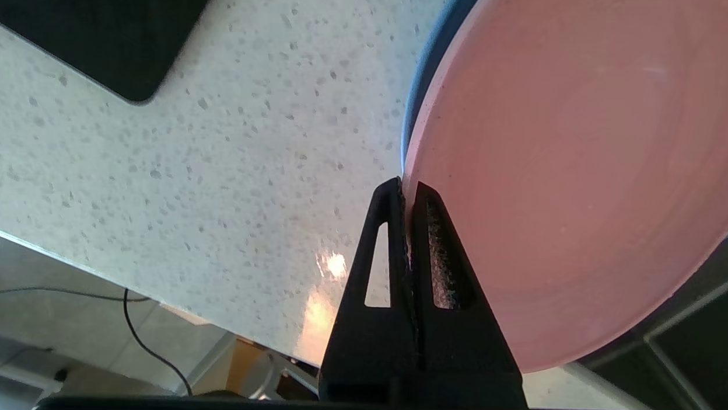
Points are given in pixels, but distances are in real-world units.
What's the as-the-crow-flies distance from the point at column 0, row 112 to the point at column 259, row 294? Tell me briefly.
They're about 14.4 cm apart.
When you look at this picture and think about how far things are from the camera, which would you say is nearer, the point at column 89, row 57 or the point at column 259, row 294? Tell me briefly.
the point at column 89, row 57
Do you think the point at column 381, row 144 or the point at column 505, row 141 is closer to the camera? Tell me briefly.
Looks like the point at column 505, row 141.
